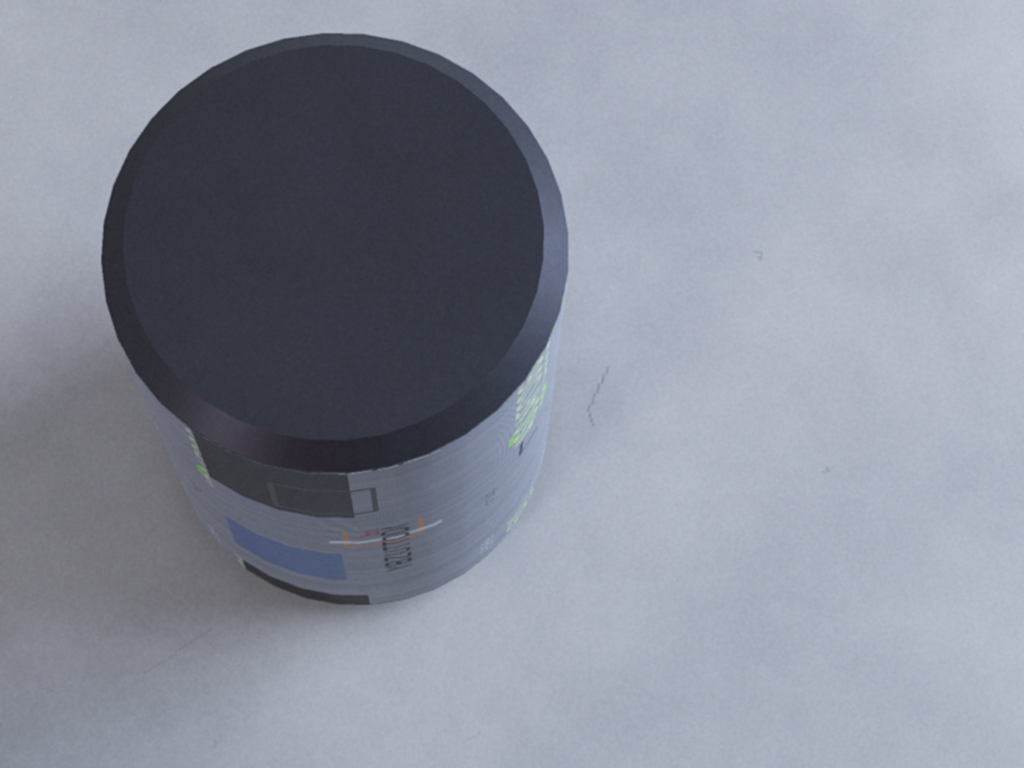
Query: I'm trying to tell which is farther from the camera, the surface at <158, 513> or the can near <343, 310>.
Result: the surface at <158, 513>
Query: Tell me how far into the scene the surface at <341, 287> sits, measured from the camera. In centimeters, please. A rough figure will do.
Result: 38 centimeters
Query: How far away from the viewer does the surface at <284, 381> sit? In centimeters, please. A rough figure will do.
Result: 37 centimeters
Query: What's the 3D distance the can near <343, 310> to the surface at <158, 513>? In centimeters, please. A rough figure will do.
Result: 12 centimeters
Query: Measure how far the surface at <231, 356> and the surface at <355, 397> are from each other. In centimeters, please. A rough figure will do.
Result: 2 centimeters
Query: How far from the camera would you say the surface at <293, 475> is? In centimeters, please. A rough figure will do.
Result: 38 centimeters
